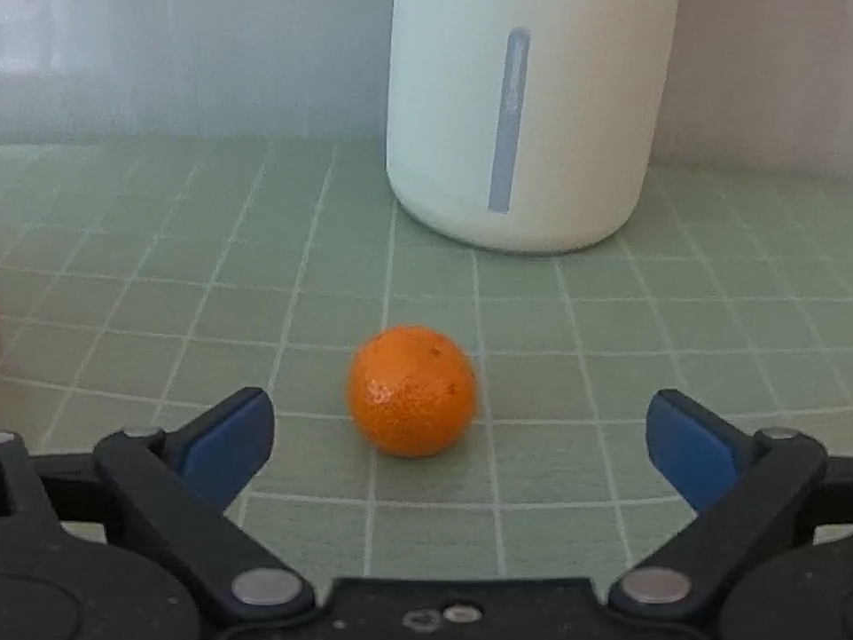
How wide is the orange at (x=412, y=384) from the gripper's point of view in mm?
36
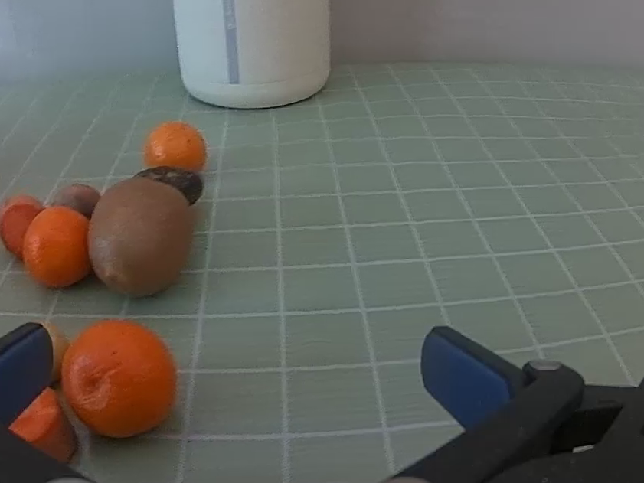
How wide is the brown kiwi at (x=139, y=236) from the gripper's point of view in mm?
46
